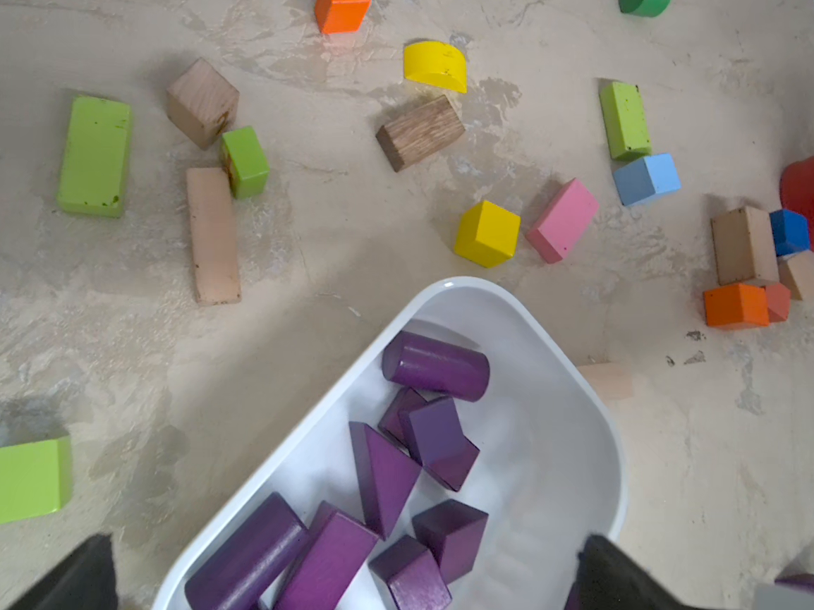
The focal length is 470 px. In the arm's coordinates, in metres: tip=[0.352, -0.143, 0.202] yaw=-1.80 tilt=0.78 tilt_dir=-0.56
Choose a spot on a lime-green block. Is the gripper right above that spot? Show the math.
Lime-green block: pixel (26, 472)
Spot straight below the gripper: (267, 485)
Error right in the image ≈ -0.100 m
Error up in the image ≈ 0.004 m
Image right, in the arm's axes = (cos(yaw), sin(yaw)) = (cos(-1.80), sin(-1.80)) = (-0.227, -0.974)
Image up, in the arm's axes = (-sin(yaw), cos(yaw)) = (0.974, -0.227)
Move = error right × image right + error up × image up = -0.100 × (-0.227, -0.974) + 0.004 × (0.974, -0.227) = (0.027, 0.096) m
Goal = tip + move = (0.352, -0.143) + (0.027, 0.096) = (0.379, -0.047) m
Length of the move = √(0.027² + 0.096²) = 0.100 m
Lined up (within 0.02 m)? 0.100 ≥ 0.02, so no
